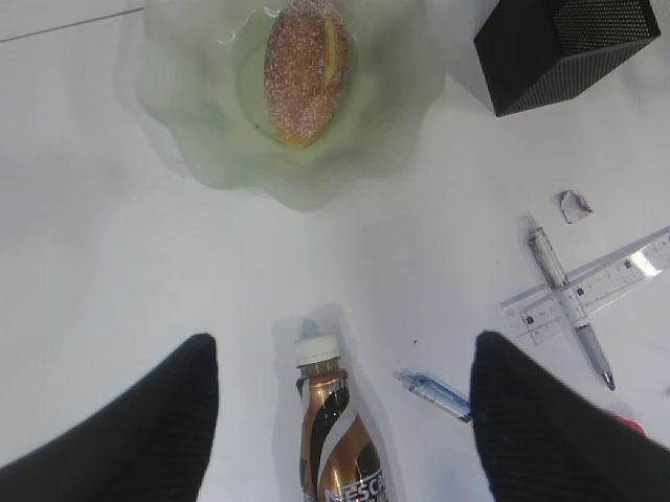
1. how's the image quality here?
it's evenly lit and mostly clear, though the gripper fingers up close are blurry.
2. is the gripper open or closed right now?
it's open
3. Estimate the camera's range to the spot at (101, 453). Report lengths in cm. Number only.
7.3
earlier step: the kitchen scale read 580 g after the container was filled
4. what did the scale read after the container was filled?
580 g
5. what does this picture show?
a white surface seen from above with a bread-like item on a pale green scalloped dish, a brown nescafe bottle, a pen, a clear ruler, a black mesh holder and a few small bits, with dark gripper fingers at the bottom.
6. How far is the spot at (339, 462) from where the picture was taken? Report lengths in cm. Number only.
34.0
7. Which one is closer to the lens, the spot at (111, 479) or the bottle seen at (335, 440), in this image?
spot at (111, 479)
